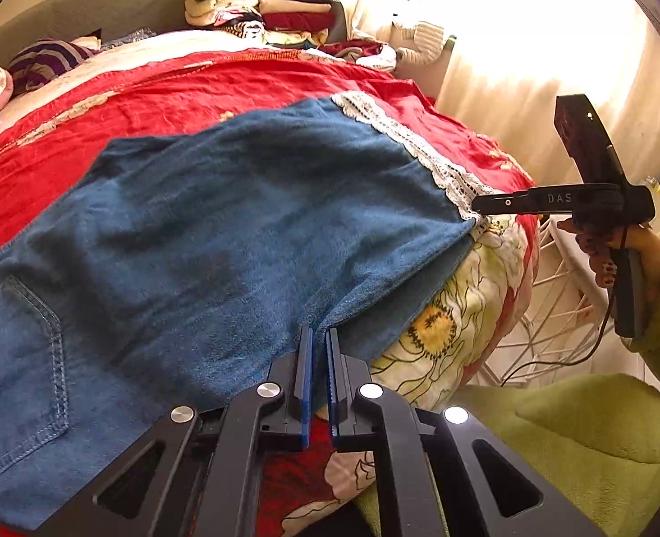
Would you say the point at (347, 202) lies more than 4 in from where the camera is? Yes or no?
Yes
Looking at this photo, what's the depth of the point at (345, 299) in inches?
Approximately 5.4 in.
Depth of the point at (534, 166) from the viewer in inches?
Somewhere near 45.8 in.
